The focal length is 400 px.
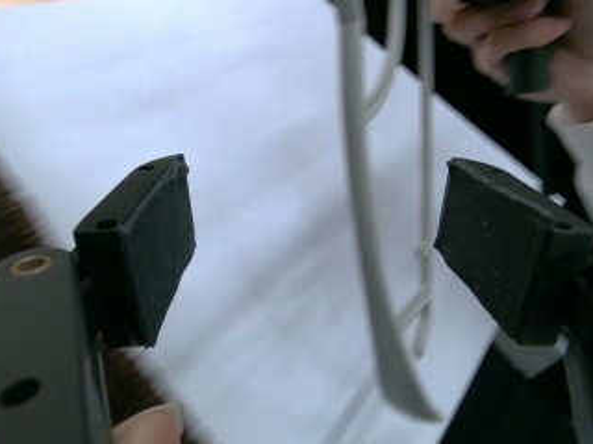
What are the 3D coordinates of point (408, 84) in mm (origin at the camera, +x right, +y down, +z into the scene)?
(155, -191, 555)

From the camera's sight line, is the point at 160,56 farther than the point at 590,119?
Yes

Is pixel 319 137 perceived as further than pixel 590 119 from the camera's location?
Yes

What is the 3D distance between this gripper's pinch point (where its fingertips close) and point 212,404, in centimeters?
17.8

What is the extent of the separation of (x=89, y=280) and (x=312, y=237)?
0.871 feet

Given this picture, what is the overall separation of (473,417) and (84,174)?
35.0 centimetres

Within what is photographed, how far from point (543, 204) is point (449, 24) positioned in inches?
8.68

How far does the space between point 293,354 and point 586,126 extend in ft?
0.829

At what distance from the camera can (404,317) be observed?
0.328 meters

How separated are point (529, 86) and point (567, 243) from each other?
21.2 cm

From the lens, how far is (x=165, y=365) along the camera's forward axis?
23.7cm

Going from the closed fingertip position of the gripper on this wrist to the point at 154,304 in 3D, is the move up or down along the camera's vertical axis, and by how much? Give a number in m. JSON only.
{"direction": "down", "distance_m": 0.023}

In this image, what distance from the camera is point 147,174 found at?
0.097m

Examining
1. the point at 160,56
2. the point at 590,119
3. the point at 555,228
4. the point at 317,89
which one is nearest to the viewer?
the point at 555,228

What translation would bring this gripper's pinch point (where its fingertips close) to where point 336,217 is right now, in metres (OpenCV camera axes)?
(0.031, 0.000, 0.253)

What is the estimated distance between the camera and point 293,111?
0.425m

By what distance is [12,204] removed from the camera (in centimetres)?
25.4

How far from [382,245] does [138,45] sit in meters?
0.305

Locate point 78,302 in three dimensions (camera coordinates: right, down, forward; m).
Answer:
(-0.036, 0.013, 0.065)

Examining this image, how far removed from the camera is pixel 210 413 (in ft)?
0.759

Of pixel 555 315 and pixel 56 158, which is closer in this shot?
pixel 555 315

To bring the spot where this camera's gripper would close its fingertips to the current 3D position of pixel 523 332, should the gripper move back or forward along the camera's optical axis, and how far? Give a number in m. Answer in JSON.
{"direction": "back", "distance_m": 0.023}

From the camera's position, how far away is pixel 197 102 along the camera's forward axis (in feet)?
1.234

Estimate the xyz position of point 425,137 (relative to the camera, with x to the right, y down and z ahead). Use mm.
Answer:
(157, -103, 490)

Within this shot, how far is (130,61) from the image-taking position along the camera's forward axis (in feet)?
1.225

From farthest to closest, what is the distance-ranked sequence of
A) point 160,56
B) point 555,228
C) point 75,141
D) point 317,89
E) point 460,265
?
point 317,89 → point 160,56 → point 75,141 → point 460,265 → point 555,228

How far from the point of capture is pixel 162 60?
0.392m
